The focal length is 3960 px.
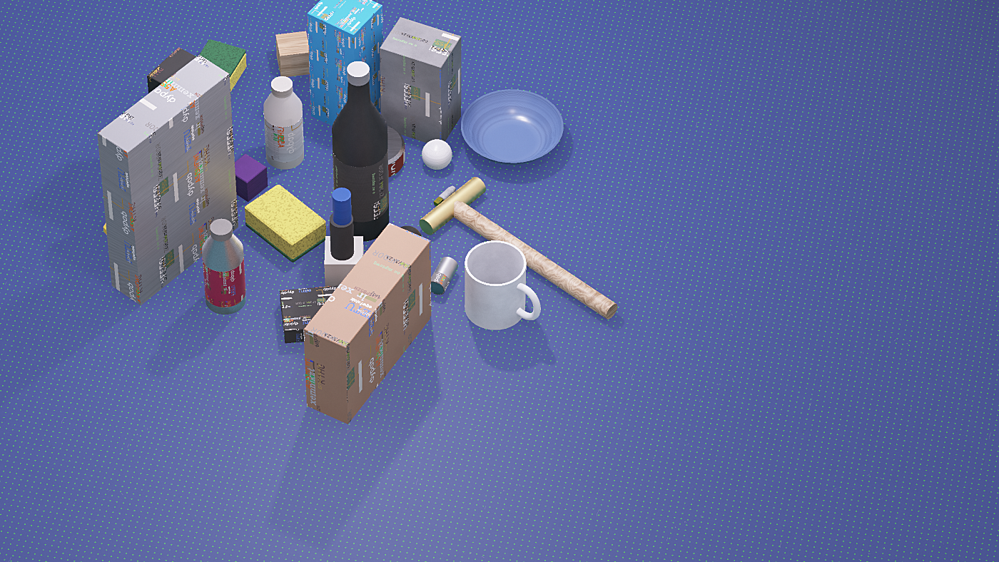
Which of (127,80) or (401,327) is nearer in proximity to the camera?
(401,327)

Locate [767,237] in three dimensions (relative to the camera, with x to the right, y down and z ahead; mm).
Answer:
(374, -60, 5531)

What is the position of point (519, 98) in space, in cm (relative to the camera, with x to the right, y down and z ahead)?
(2.8, -26.2, 567.4)

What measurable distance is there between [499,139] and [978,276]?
2.332ft

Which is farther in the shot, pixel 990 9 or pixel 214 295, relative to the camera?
pixel 990 9

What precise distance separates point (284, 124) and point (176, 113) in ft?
1.021

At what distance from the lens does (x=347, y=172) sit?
5.422 meters

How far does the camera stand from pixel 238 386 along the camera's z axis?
5.340 metres

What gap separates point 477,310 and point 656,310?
249 millimetres

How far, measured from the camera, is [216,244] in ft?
17.525

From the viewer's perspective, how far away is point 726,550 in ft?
16.926

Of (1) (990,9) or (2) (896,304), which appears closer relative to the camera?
(2) (896,304)

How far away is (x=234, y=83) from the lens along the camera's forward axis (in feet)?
18.754

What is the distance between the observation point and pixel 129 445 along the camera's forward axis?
5.269 metres

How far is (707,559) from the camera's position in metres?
5.149

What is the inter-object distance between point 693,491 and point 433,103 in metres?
0.726

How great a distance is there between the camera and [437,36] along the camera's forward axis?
5.564m
